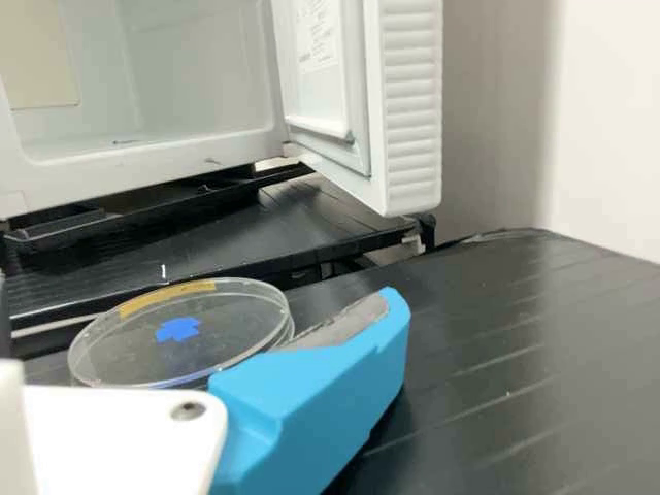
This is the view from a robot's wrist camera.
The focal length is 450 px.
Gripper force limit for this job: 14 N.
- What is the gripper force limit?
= The gripper force limit is 14 N.
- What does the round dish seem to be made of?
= It seems to be made of clear plastic or glass.
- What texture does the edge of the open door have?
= It has a row of raised horizontal ridges.
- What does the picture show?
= A blue and white gripper is next to a clear round dish on a dark surface, with an open white appliance behind it.
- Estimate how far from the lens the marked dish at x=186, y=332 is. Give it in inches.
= 7.9
